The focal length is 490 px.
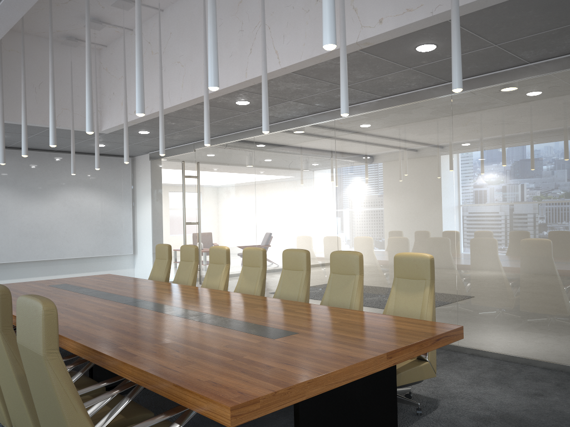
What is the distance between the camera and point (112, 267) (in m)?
12.5

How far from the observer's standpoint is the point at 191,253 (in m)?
7.70

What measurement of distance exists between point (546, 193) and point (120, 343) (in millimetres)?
4777

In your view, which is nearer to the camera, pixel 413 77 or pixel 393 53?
pixel 393 53

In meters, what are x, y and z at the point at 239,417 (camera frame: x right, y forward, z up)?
(-0.22, 2.35, -0.97)

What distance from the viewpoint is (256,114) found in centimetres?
808

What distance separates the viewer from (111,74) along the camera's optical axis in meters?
8.82

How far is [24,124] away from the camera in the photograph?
20.0 feet

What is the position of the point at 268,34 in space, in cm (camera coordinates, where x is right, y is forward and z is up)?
(-19, 576, 209)

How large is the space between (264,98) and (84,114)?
17.7 feet

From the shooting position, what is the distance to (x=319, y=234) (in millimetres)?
8137

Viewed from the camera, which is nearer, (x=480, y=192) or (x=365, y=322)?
(x=365, y=322)

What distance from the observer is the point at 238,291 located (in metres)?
6.68

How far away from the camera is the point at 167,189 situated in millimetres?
11644

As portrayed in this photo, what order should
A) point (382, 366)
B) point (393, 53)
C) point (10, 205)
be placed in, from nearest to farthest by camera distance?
point (382, 366)
point (393, 53)
point (10, 205)

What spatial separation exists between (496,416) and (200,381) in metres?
2.97

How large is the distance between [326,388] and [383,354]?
56 cm

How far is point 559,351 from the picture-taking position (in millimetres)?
5527

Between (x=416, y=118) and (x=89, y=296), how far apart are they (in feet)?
15.9

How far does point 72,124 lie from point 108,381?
633 centimetres

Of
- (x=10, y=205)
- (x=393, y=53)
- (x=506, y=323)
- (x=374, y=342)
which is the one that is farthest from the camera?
(x=10, y=205)

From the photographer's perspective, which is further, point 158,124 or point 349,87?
point 158,124

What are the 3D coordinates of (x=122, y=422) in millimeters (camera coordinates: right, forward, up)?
(-1090, 3306, -1400)
